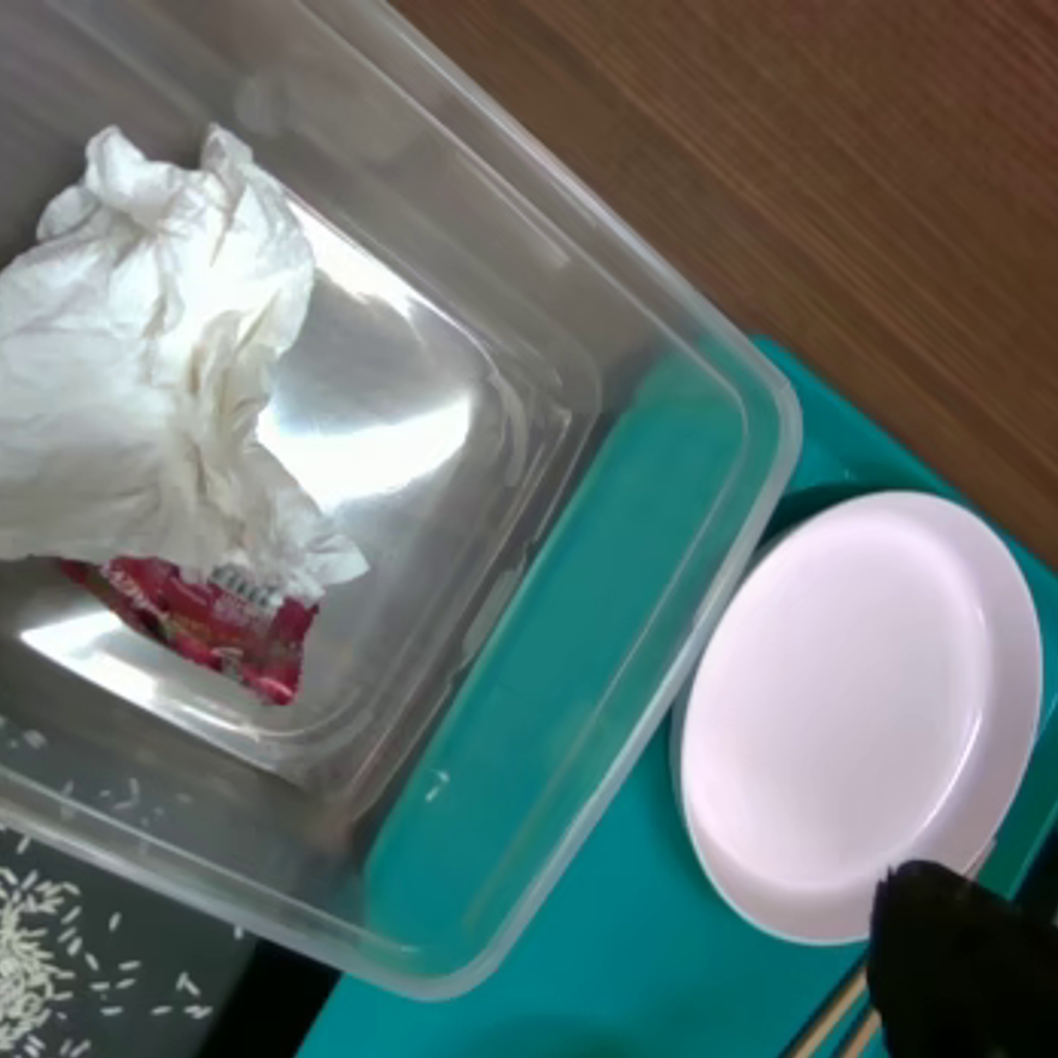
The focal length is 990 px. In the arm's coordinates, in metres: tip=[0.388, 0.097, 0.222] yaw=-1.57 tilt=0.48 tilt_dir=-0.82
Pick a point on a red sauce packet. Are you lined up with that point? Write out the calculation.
Red sauce packet: at (229, 624)
Spot straight below the gripper: (161, 585)
Offset right in the image: about 0.019 m
Offset up in the image: about -0.013 m
Image right, in the arm's axes = (cos(yaw), sin(yaw)) = (cos(-1.57), sin(-1.57)) = (0.001, -1.000)
Image up, in the arm's axes = (-sin(yaw), cos(yaw)) = (1.000, 0.001)
Move = offset right * image right + offset up * image up = 0.019 * (0.001, -1.000) + (-0.013) * (1.000, 0.001) = (-0.013, -0.019) m
Goal = tip + move = (0.388, 0.097) + (-0.013, -0.019) = (0.375, 0.078) m
Length of the move = sqrt((-0.013)^2 + (-0.019)^2) = 0.023 m
Lined up (within 0.02 m)? 0.023 >= 0.02, so no
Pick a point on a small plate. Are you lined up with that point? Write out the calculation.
Small plate: at (858, 715)
Spot straight below the gripper: (161, 585)
Offset right in the image: about 0.292 m
Offset up in the image: about -0.078 m
Image right, in the arm's axes = (cos(yaw), sin(yaw)) = (cos(-1.57), sin(-1.57)) = (0.001, -1.000)
Image up, in the arm's axes = (-sin(yaw), cos(yaw)) = (1.000, 0.001)
Move = offset right * image right + offset up * image up = 0.292 * (0.001, -1.000) + (-0.078) * (1.000, 0.001) = (-0.078, -0.292) m
Goal = tip + move = (0.388, 0.097) + (-0.078, -0.292) = (0.310, -0.195) m
Length of the move = sqrt((-0.078)^2 + (-0.292)^2) = 0.302 m
Lined up (within 0.02 m)? 0.302 >= 0.02, so no
